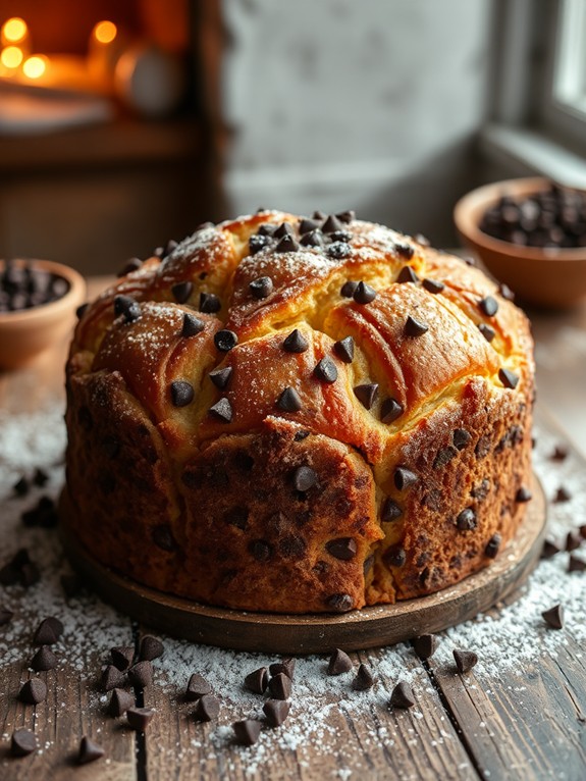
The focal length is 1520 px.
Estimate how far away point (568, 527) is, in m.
0.729
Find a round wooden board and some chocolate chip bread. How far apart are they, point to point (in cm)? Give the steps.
Round wooden board: at (321, 624), depth ~ 63.3 cm
Chocolate chip bread: at (299, 415), depth ~ 61.5 cm
Offset in the image plane ~ 8.8 cm
Depth offset = 63.3 - 61.5 = 1.8 cm
Straight-line distance = sqrt(offset in the image plane**2 + depth offset**2) = sqrt(8.8**2 + 1.8**2) = 9.0 cm
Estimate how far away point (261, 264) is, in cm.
66.1
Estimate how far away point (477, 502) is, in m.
0.654
